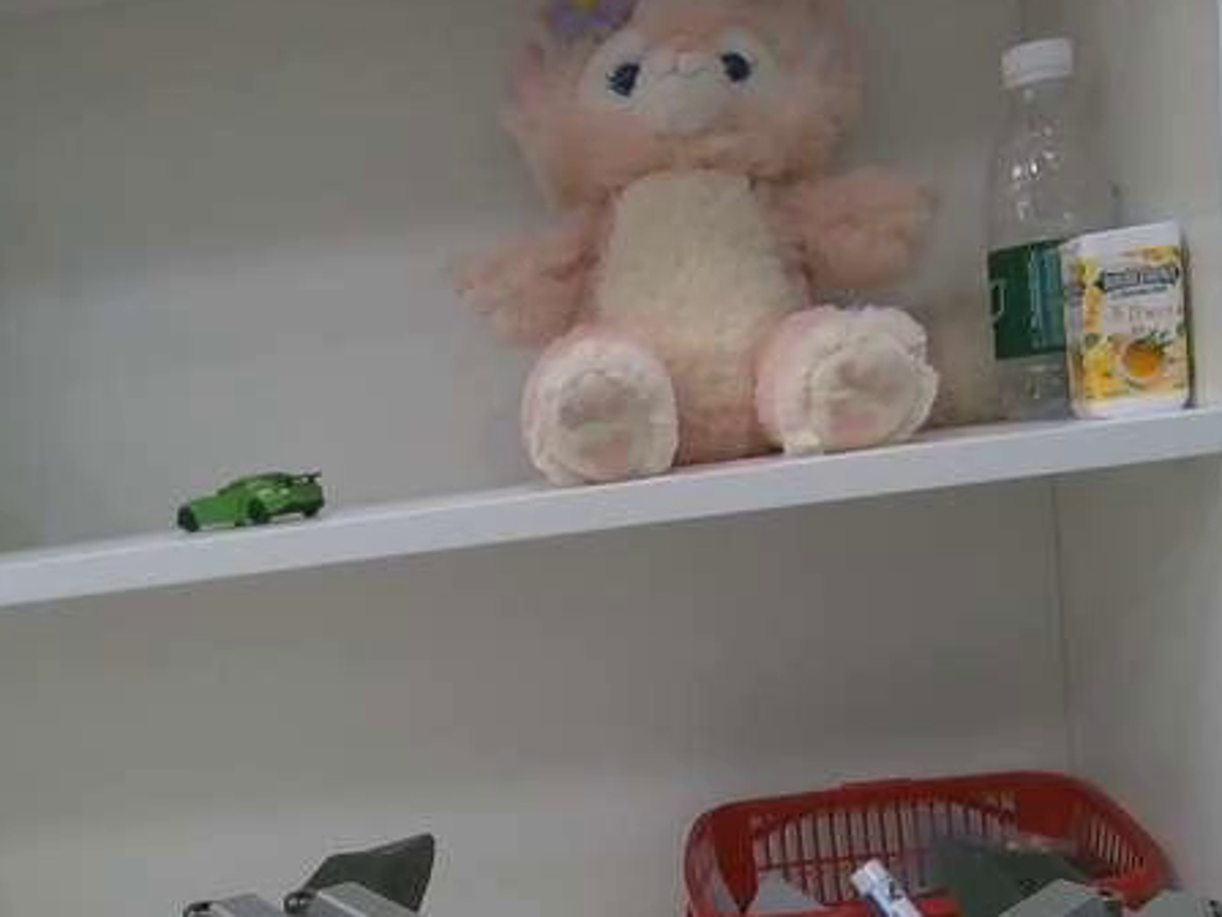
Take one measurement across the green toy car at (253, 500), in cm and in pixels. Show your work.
True size ≈ 7.7 cm
Endpoints: (179, 510), (322, 492)
Size in pixels = sqrt((322 - 179)^2 + (510 - 492)^2) = 144 px
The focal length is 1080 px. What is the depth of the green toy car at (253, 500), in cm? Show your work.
Distance = focal length * true size / size in pixels = 1080 * 7.7 / 144 = 57.8 cm
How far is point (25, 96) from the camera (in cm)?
67.3
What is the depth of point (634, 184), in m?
0.55
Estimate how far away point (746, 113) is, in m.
0.54
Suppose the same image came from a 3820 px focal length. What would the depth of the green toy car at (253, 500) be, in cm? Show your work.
Distance = focal length * true size / size in pixels = 3820 * 7.7 / 144 = 204.3 cm
